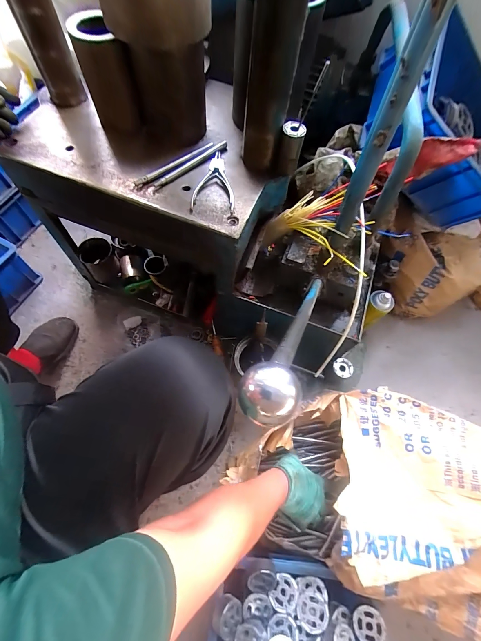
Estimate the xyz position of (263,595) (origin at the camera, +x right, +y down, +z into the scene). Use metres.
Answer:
(0.042, 0.488, 0.512)

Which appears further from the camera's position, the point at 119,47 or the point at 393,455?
the point at 393,455

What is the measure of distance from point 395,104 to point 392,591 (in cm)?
71.9

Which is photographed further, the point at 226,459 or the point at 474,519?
the point at 226,459

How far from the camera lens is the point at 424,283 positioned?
811mm

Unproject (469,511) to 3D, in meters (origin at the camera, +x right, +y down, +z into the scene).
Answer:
(0.378, 0.315, 0.477)

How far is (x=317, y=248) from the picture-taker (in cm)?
56.1

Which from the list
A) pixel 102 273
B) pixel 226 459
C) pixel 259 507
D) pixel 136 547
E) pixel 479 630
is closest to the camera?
pixel 136 547

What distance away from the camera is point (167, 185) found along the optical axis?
19.13 inches

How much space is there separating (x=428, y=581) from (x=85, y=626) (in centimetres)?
55.9

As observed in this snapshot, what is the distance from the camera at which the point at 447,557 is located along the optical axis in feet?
1.450

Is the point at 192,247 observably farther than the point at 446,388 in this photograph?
No

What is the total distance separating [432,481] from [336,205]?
521 mm

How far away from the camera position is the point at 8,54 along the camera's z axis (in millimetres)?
773

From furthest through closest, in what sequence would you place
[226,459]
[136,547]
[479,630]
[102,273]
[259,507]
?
[102,273] → [226,459] → [479,630] → [259,507] → [136,547]

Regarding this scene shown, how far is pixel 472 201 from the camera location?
688 millimetres

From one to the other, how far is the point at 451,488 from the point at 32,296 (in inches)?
42.92

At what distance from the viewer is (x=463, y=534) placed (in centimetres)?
45.1

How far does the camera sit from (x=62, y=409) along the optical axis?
0.340m

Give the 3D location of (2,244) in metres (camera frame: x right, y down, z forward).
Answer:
(-0.631, -0.201, 0.765)

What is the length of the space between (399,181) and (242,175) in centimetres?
26.3

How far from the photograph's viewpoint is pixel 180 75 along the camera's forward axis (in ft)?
1.390

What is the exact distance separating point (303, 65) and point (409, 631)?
1.145 metres
